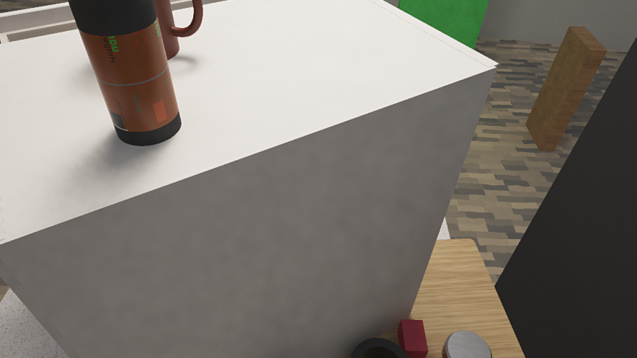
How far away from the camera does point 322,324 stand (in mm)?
649

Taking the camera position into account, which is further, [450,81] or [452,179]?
[452,179]

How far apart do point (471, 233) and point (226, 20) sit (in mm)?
1813

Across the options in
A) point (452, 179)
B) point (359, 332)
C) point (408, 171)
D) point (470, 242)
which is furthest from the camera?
point (470, 242)

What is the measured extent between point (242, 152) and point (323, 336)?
0.429m

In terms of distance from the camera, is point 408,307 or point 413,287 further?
point 408,307

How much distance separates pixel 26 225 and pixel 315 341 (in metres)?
0.487

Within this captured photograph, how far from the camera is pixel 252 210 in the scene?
399 millimetres

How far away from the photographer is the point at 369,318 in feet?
2.433

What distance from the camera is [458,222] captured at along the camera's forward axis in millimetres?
2118

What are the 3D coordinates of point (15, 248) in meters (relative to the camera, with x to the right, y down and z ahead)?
(-0.206, 0.047, 0.289)

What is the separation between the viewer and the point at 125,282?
36.6cm

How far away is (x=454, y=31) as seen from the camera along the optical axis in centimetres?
265.1

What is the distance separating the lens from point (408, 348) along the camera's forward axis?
0.767 metres

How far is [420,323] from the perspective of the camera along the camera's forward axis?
2.637 feet

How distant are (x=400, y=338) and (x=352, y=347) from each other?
9.7 cm

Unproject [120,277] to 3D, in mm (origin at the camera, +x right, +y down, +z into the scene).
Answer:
(-167, 83, 359)

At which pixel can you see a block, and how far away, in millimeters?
[413, 339], 779 millimeters
